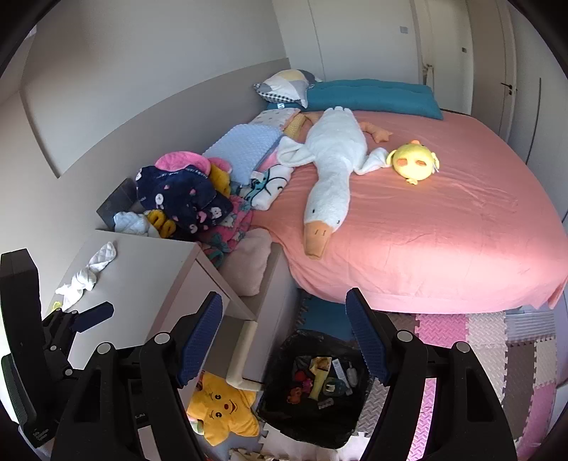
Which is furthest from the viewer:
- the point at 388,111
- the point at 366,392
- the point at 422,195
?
the point at 388,111

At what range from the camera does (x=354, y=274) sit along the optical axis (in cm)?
72.3

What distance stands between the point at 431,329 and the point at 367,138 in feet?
3.323

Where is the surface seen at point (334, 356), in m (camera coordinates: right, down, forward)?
(0.205, 0.472, 0.767)

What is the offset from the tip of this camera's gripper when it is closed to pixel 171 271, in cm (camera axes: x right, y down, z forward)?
(-18.0, 1.6, 18.4)

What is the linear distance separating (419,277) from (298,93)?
1467mm

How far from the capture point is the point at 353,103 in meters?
1.339

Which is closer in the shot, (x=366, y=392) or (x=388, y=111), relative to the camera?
(x=366, y=392)

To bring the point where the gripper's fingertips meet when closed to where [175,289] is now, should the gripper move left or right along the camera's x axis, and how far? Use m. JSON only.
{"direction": "left", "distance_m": 0.167}

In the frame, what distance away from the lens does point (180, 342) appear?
0.072 metres

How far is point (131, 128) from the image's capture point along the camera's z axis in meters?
0.575

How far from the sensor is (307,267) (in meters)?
0.764

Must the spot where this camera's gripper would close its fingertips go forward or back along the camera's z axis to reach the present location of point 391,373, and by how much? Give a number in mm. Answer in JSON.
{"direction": "back", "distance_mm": 70}

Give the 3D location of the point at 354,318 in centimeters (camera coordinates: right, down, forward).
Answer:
(3.6, 4.0, 10.1)

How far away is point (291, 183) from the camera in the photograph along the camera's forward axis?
0.860 metres

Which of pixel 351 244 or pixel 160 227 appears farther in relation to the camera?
pixel 351 244

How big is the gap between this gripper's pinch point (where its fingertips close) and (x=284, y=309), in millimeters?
720

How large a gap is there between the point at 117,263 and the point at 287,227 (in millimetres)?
520

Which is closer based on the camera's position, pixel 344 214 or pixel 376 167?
pixel 344 214

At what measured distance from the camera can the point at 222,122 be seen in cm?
108.9

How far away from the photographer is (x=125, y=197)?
0.612 m

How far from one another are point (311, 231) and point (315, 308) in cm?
51.0

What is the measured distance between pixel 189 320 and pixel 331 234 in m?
0.620

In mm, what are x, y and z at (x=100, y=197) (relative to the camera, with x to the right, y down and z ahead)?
(-600, -135, 518)

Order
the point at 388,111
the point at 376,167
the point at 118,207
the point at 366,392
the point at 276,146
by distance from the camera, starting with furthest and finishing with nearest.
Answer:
the point at 388,111 > the point at 276,146 > the point at 376,167 > the point at 118,207 > the point at 366,392

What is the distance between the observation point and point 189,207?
21.29 inches

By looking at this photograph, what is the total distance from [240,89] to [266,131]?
580mm
